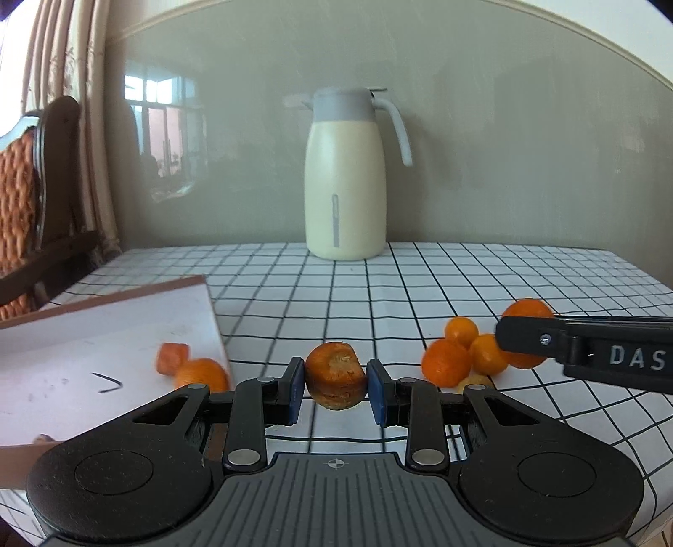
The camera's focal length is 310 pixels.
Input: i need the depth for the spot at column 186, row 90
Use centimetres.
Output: It's roughly 50.0cm from the lens.
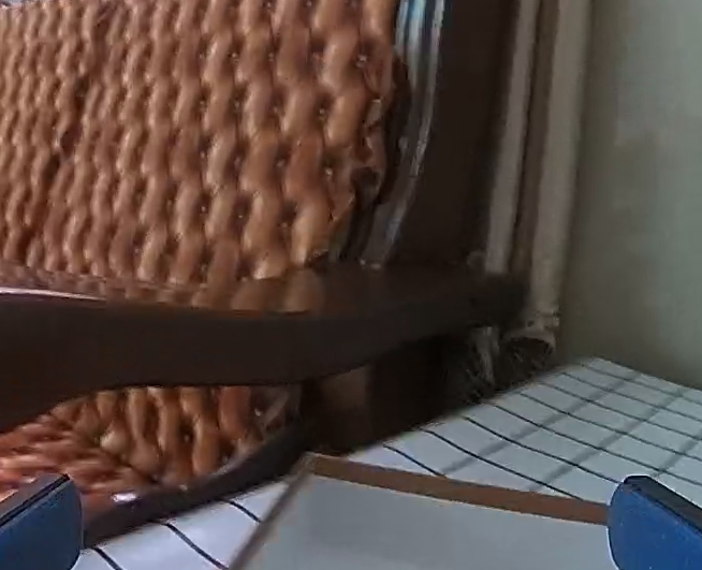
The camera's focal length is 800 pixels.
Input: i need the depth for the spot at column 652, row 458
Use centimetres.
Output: It's roughly 50.0cm from the lens.
